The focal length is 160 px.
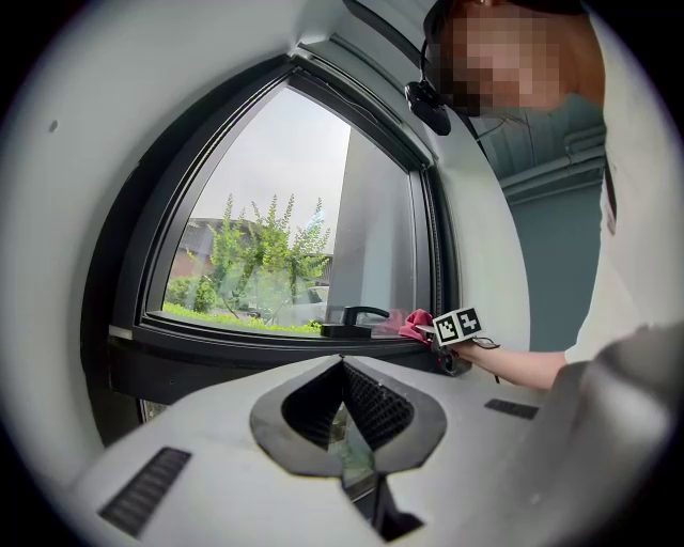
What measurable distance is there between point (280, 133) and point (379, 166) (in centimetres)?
42.3

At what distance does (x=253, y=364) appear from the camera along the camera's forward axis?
16.9cm

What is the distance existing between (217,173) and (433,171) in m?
0.81

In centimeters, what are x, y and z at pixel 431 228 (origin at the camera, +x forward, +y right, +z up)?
(54.5, 34.2, 17.9)

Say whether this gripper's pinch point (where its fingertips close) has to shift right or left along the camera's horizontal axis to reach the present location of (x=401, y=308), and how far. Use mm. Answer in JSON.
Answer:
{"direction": "right", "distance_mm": 219}

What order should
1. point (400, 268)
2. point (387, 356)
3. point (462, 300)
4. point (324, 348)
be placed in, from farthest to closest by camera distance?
point (400, 268) > point (462, 300) > point (387, 356) > point (324, 348)

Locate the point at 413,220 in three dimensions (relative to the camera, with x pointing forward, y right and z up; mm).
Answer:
(621, 305, 231)

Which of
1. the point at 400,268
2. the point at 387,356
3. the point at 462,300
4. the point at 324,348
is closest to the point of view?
the point at 324,348

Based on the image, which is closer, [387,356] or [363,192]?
[387,356]

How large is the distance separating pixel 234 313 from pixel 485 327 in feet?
2.12

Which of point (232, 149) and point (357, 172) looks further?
point (357, 172)

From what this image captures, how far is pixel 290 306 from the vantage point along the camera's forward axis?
31.5 cm

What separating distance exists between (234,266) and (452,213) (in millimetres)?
733

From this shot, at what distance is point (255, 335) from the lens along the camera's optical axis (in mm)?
197

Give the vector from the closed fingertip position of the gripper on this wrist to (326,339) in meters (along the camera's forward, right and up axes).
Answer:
(0.147, -0.030, -0.052)

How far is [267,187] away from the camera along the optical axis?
304 mm

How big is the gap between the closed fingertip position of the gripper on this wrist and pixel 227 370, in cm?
15.8

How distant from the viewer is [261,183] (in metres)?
0.29

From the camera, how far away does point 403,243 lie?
2.034 ft

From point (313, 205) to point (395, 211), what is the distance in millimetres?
390

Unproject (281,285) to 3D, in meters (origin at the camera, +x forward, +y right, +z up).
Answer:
(0.309, -0.116, -0.020)

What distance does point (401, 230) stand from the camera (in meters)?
0.62

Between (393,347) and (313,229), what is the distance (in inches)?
12.62

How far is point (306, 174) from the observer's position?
365 millimetres

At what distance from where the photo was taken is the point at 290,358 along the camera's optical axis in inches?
7.58

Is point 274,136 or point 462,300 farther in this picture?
point 462,300

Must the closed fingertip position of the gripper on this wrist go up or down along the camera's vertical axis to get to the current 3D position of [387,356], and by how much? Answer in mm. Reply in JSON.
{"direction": "down", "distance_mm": 112}
